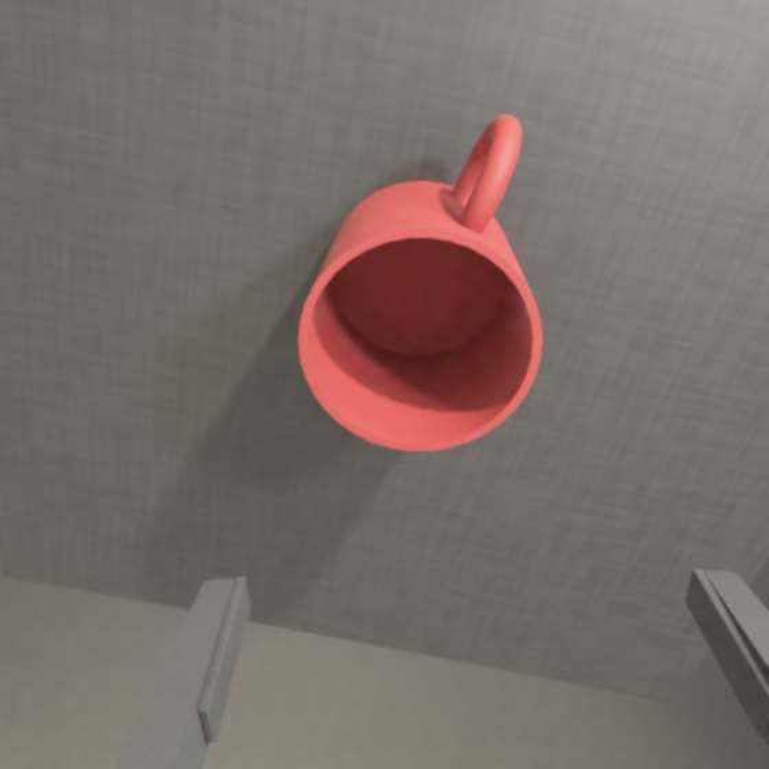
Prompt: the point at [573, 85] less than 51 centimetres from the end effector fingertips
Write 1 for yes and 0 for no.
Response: 1

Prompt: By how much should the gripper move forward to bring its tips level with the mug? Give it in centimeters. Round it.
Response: 22 centimetres

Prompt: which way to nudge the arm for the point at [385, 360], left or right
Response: left

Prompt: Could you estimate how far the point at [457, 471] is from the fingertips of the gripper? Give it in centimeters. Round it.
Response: 26 centimetres

